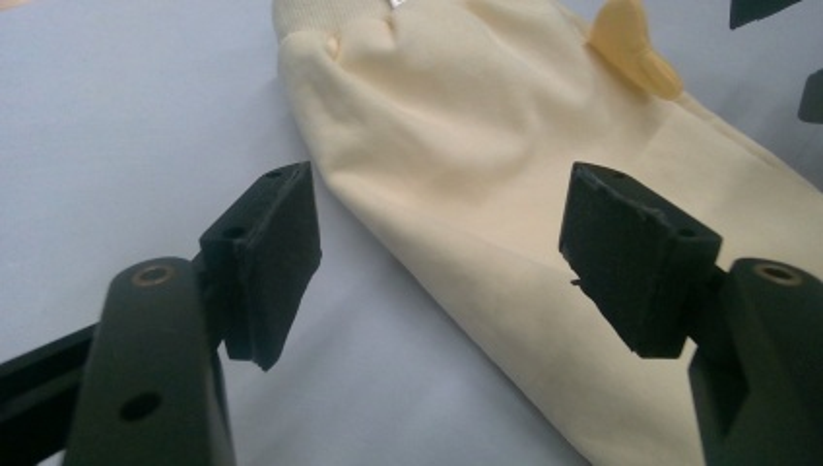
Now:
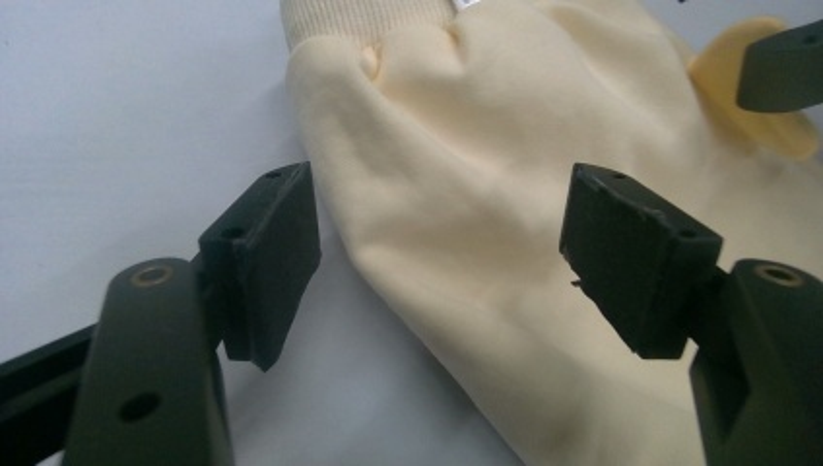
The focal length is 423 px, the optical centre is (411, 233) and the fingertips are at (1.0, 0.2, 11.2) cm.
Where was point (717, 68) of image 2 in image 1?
[606, 34]
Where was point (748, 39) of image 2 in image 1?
[627, 9]
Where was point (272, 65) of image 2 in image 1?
[269, 64]
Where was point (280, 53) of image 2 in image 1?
[274, 54]
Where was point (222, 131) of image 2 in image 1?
[232, 114]
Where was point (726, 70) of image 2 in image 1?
[620, 36]
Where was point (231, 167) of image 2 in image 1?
[238, 146]
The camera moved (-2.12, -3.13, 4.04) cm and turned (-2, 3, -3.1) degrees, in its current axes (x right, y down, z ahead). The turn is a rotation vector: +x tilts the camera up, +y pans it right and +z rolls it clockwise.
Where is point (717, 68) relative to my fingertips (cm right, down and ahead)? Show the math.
In image 1: (606, 34)
Lens distortion: small
With the camera's turn undone = (606, 34) rotated by (2, -3, 3.1) degrees = (593, 31)
Parallax in x = 593 - 717 = -124 px
Pixels from centre = 593 - 411 = 182 px
Depth = (focal length * move right - pixels from centre * move ahead) / parallax = (423 * (-2.12) - 182 * 4.04) / (-124) = (-896.76 - 735.28) / (-124) = -1632.04 / (-124) = 13.2 cm
Right of the camera ≈ 9.7 cm
Down from the camera ≈ -5.2 cm
Offset = (right, down, depth) - fingertips = (9.7, -5.2, 13.2) - (1.0, 0.2, 11.2) = (8.7, -5.4, 2.0) cm
Between the fingers? no
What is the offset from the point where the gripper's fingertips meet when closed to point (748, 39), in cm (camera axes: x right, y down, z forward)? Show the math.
In image 1: (627, 9)
Lens distortion: small
With the camera's turn undone = (627, 9) rotated by (2, -3, 3.1) degrees = (615, 7)
Parallax in x = 615 - 748 = -133 px
Pixels from centre = 615 - 411 = 204 px
Depth = (focal length * move right - pixels from centre * move ahead) / parallax = (423 * (-2.12) - 204 * 4.04) / (-133) = (-896.76 - 824.16) / (-133) = -1720.92 / (-133) = 12.9 cm
Right of the camera = (x - centre x) * depth / focal length = (748 - 411) * 12.9 / 423 = 10.3 cm
Down from the camera = (y - centre y) * depth / focal length = (39 - 233) * 12.9 / 423 = -5.9 cm
Offset = (right, down, depth) - fingertips = (10.3, -5.9, 12.9) - (1.0, 0.2, 11.2) = (9.3, -6.1, 1.7) cm
Between the fingers? no
